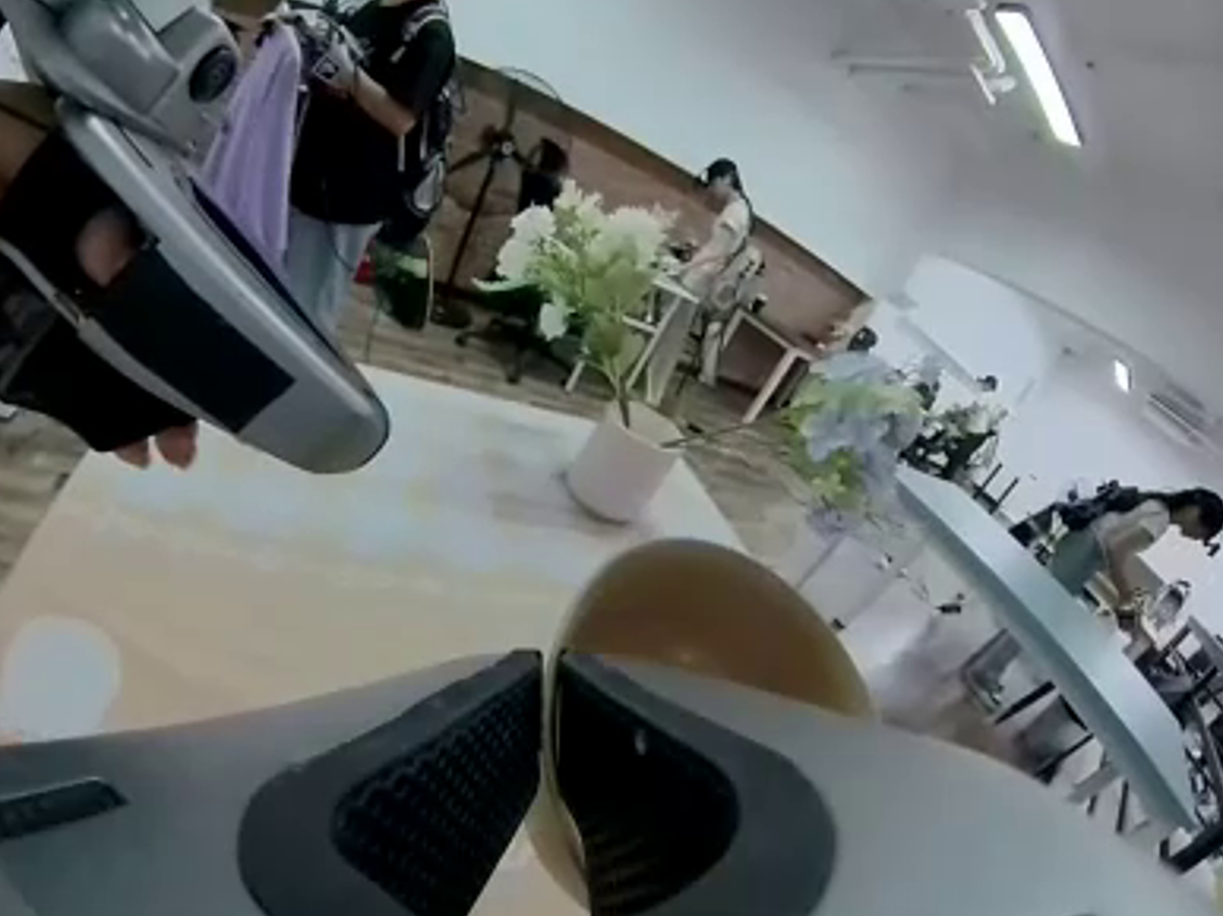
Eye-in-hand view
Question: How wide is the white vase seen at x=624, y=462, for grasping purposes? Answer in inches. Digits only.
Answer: 3.1

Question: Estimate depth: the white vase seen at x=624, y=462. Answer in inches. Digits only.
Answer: 16.1

